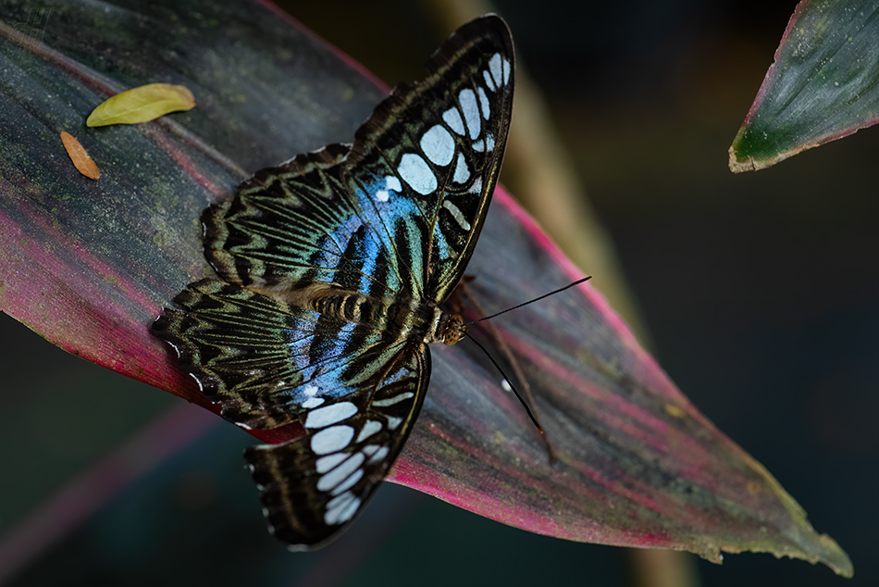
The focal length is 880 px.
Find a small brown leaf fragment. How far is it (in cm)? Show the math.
Pixel: (142, 105)
Endpoints: (85, 121), (191, 93)
Span in the image = sqrt((191 - 85)**2 + (121 - 93)**2) = 110 px
True span ~ 1.6 cm
Distance = focal length * true span / span in the image = 880 * 1.6 / 110 = 12.8 cm
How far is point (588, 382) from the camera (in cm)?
14.1
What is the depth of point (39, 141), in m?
0.119
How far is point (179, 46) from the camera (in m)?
0.136
